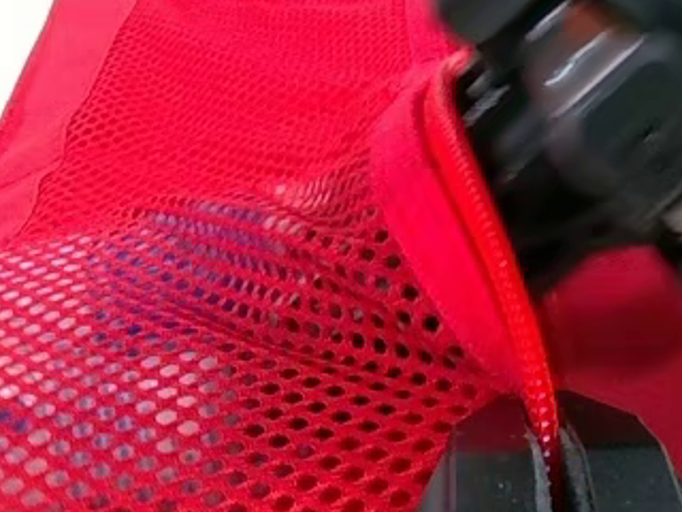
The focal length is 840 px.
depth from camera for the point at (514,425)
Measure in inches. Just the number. 3.2
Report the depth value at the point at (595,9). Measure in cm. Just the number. 10.0
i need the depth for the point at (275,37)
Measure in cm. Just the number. 25.2
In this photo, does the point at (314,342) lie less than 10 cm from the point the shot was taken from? No.
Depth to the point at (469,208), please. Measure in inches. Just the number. 4.2
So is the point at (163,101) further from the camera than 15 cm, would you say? Yes.
